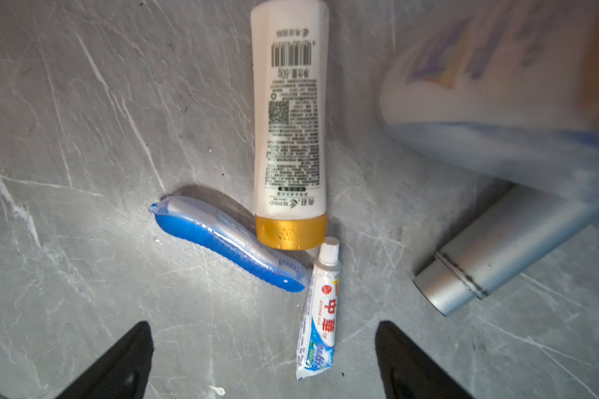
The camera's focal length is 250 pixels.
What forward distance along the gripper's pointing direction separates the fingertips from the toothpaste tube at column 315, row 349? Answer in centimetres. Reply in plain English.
The remaining forward travel before the fingers are even with the toothpaste tube at column 315, row 349 is 5.0 cm.
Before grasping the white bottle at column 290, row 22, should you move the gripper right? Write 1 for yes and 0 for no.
1
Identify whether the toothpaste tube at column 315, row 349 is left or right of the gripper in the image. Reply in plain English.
In the photo, the toothpaste tube at column 315, row 349 is found to the right of the gripper.
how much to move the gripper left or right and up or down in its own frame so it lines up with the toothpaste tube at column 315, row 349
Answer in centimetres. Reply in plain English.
Aligning the claw with the toothpaste tube at column 315, row 349 in gripper coordinates takes 3.5 cm right and 8.4 cm down.
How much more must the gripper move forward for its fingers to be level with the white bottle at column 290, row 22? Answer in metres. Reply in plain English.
The forward distance from the fingertips along the approach axis to the white bottle at column 290, row 22 is 0.073 m.
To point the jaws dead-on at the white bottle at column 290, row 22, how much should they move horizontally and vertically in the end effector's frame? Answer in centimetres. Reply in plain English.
To center the white bottle at column 290, row 22 on the tool axis, the gripper moves 1.1 cm right and 10.1 cm up.
